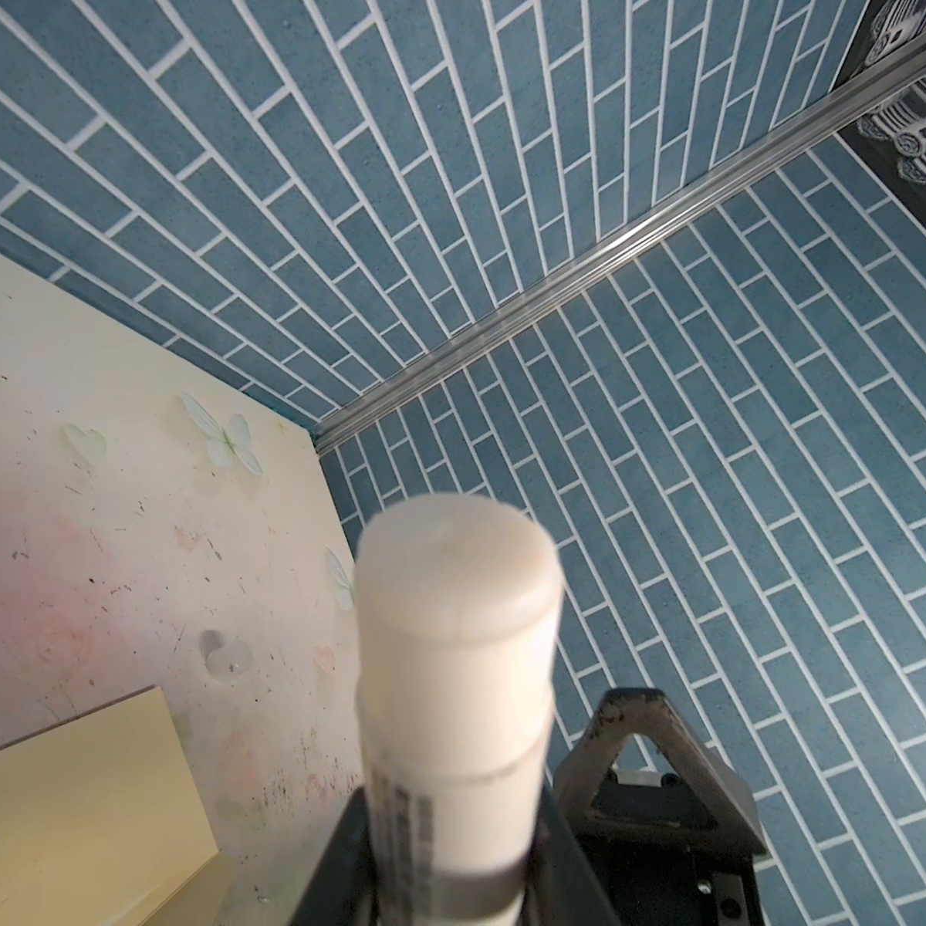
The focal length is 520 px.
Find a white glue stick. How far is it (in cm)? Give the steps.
Pixel: (437, 769)
Edge pixels: (358, 710), (553, 710)
Span in the image = 553 - 358 = 195 px
Actual span ≈ 2.3 cm
Distance from the camera = focal length × actual span / span in the image = 520 × 2.3 / 195 = 6.1 cm
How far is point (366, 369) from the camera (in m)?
0.768
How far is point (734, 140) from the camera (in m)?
0.679
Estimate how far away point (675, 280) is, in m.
0.723
